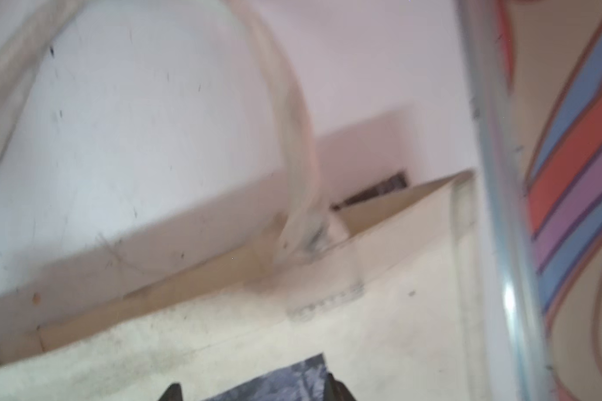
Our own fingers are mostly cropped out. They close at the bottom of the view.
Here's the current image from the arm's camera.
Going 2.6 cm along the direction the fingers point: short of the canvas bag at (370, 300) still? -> yes
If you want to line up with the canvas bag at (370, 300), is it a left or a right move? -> right
